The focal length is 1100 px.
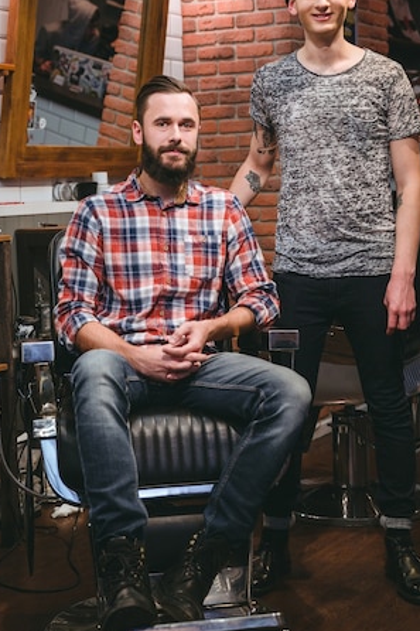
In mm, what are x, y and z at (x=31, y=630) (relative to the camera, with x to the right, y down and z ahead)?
(-466, 821, 2903)

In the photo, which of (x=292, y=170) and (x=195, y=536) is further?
(x=292, y=170)

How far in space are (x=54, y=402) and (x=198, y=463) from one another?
147 centimetres

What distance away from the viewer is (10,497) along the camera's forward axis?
11.9 ft

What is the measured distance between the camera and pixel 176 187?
2.89 m

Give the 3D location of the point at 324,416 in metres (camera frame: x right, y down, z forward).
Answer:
(0.53, 0.46, 5.06)

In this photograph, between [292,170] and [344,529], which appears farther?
[344,529]

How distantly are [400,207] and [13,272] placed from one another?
1.57 meters

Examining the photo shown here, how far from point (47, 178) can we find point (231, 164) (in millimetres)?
962

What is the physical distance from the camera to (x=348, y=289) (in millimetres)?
3056

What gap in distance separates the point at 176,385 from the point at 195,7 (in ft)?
8.67

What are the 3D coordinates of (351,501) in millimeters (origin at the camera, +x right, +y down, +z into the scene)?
(495, 651, 3877)

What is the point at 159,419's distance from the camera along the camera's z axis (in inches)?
102

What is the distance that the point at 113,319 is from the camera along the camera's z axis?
282cm

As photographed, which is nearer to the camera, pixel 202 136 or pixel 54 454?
pixel 54 454

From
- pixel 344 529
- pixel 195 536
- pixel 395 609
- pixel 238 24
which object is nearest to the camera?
pixel 195 536

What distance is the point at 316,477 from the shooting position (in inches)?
168

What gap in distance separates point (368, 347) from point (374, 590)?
0.68 metres

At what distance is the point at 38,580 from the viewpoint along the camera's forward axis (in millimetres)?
3271

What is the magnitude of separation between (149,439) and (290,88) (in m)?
1.15

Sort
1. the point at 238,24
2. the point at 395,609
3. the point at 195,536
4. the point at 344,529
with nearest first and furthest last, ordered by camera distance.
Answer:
the point at 195,536, the point at 395,609, the point at 344,529, the point at 238,24

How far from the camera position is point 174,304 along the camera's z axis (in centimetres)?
285

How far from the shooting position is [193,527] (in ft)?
8.33
